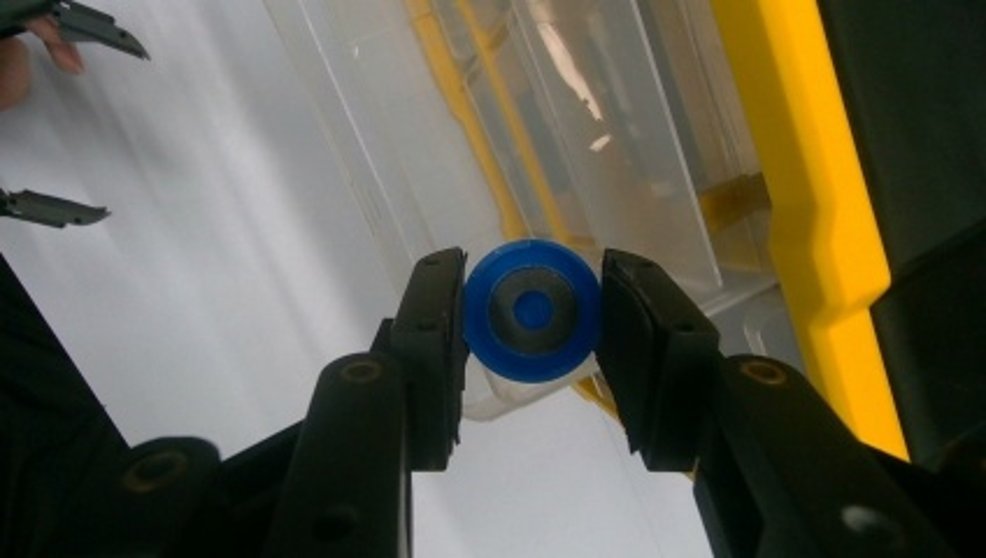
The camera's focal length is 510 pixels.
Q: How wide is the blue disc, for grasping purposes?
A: 0.9 inches.
